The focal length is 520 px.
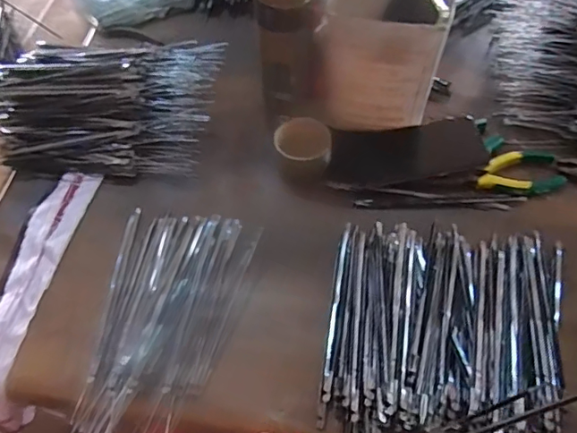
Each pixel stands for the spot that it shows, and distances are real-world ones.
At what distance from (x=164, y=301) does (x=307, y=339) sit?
152mm

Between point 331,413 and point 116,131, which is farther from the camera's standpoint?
point 116,131

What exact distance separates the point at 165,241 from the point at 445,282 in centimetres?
29.9

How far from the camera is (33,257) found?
574 millimetres

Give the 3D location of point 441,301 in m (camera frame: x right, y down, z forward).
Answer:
(0.148, 0.083, 0.507)

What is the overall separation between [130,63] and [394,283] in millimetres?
397

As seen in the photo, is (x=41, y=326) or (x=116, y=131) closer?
(x=41, y=326)

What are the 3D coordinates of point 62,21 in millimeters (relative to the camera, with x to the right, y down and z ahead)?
(-363, -311, 841)

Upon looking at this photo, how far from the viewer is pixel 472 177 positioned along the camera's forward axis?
59.7 cm

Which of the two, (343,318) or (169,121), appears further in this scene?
(169,121)

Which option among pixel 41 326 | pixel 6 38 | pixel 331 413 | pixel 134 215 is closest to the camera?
pixel 331 413

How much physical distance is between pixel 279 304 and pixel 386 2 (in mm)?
347

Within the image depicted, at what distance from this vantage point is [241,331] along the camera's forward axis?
515mm

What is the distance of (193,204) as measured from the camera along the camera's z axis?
0.63 metres

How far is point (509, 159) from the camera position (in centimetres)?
62.2

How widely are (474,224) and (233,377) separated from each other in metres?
0.30

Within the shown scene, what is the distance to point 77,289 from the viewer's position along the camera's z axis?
565 millimetres

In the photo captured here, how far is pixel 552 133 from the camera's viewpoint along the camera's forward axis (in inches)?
24.47

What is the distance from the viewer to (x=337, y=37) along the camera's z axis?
0.54 metres

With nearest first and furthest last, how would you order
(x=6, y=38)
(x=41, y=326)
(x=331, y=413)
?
(x=331, y=413) → (x=41, y=326) → (x=6, y=38)

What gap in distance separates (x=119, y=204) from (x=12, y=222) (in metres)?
0.12

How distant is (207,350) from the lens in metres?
0.50

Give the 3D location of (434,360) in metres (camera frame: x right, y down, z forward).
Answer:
(0.131, 0.130, 0.470)
